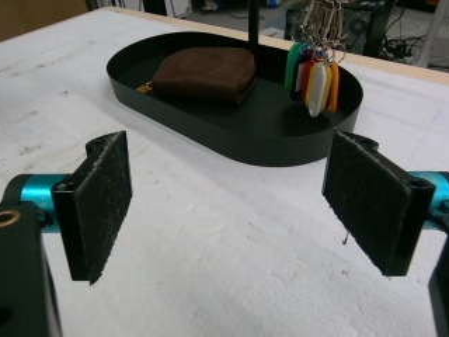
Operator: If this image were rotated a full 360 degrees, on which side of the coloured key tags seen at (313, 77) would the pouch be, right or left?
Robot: Left
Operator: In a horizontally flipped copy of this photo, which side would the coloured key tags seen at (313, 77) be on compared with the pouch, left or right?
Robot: Left
